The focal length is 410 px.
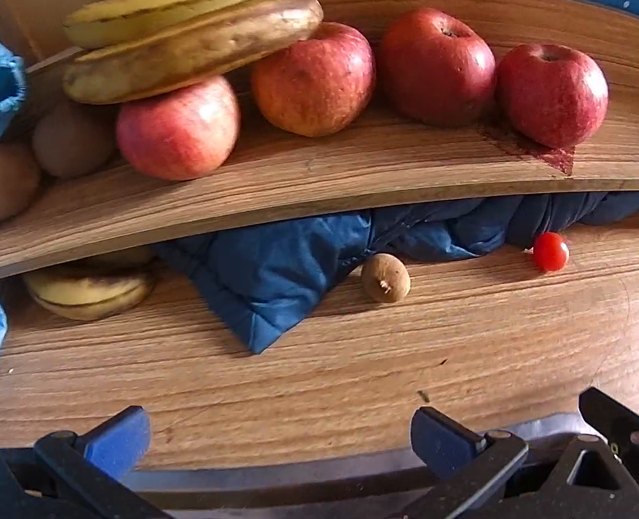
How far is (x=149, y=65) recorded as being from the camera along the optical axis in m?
0.149

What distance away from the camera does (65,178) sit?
0.715 feet

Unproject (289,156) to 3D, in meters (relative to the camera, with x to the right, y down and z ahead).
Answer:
(-0.016, -0.056, 0.217)

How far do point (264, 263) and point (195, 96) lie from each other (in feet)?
0.310

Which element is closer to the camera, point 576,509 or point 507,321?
point 576,509

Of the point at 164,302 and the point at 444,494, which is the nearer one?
the point at 444,494

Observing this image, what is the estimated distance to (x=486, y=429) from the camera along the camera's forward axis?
0.635ft

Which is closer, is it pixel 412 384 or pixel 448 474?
pixel 448 474

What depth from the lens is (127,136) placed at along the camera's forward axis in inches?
6.92

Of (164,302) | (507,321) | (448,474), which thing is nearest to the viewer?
(448,474)

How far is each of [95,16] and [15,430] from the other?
0.261 m

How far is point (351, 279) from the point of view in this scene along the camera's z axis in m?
0.250

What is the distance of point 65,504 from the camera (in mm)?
52

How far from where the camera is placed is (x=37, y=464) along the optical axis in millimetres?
69

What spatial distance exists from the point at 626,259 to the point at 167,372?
1.082ft

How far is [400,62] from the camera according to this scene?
196mm

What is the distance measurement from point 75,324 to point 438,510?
26.7cm

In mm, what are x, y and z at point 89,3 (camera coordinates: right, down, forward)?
(-139, -172, 194)

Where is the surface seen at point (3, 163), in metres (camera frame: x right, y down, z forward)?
(-0.194, -0.068, 0.195)

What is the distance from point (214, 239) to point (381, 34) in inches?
6.38

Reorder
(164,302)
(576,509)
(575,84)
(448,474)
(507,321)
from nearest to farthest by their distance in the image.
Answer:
(576,509) < (448,474) < (575,84) < (507,321) < (164,302)

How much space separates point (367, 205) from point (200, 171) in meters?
0.086

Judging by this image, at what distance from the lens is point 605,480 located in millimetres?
68
